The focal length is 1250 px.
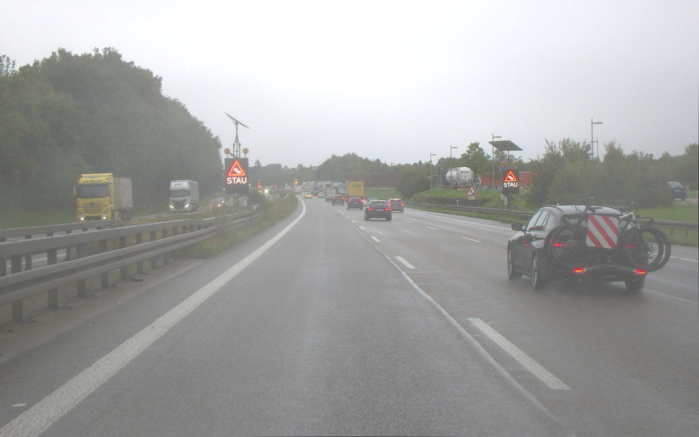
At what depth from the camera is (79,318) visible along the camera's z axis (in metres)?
16.1

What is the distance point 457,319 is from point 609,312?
119 inches

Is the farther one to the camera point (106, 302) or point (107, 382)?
point (106, 302)

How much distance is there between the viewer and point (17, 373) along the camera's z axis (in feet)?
35.9

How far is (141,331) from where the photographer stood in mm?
14458

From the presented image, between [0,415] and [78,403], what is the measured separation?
2.36 ft

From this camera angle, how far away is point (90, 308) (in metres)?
17.5

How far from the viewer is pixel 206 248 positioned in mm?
32475

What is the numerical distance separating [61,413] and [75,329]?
6.08m

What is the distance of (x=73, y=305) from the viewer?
18.1 meters

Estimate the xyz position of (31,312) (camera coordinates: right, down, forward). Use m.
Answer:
(-3.85, 1.19, 15.23)

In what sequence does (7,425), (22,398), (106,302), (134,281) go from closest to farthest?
(7,425) < (22,398) < (106,302) < (134,281)

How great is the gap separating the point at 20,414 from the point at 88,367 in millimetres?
2460

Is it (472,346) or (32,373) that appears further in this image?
(472,346)

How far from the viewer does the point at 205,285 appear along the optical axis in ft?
72.4

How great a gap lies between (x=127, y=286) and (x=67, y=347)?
8.93 meters

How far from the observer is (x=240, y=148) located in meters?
72.1

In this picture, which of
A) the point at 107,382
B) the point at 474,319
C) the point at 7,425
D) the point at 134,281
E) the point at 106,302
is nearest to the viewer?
the point at 7,425

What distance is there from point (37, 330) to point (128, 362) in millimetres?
3290

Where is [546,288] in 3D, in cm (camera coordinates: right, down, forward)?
(302, 112, 1887)

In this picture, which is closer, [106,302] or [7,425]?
[7,425]

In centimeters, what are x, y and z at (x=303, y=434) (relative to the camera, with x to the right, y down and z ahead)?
(-28, 144, 817)

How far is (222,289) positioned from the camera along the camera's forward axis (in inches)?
827
